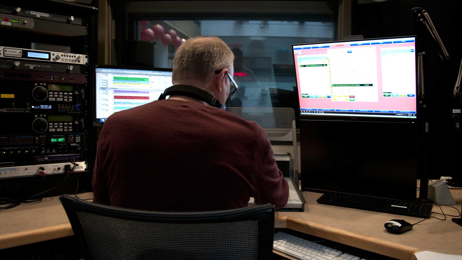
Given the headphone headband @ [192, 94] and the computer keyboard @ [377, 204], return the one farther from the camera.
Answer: the computer keyboard
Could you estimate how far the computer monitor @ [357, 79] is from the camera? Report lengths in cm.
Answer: 172.2 cm
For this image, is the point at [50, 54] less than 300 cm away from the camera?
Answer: yep
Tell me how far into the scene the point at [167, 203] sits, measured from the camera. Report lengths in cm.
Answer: 109.1 cm
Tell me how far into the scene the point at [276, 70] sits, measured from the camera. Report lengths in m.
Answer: 2.371 m
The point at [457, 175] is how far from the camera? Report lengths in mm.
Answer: 1966 mm
